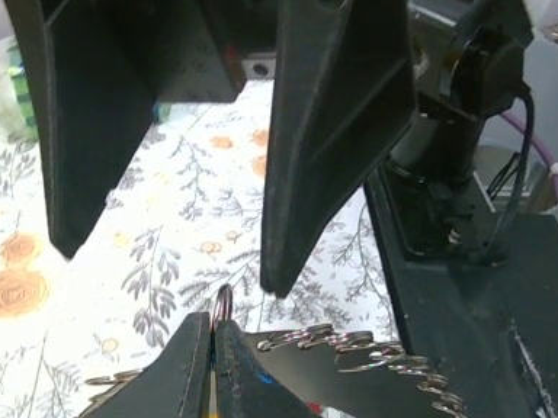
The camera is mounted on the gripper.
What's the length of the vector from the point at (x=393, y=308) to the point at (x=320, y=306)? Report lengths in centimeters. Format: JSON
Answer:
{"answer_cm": 4.7}
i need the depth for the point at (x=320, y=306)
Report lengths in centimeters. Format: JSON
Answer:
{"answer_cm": 35.0}
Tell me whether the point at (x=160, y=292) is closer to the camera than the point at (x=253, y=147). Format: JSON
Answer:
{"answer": true}
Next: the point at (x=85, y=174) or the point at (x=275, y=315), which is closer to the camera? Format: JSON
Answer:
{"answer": "point at (x=85, y=174)"}
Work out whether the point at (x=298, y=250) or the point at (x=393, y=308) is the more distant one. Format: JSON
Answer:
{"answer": "point at (x=393, y=308)"}
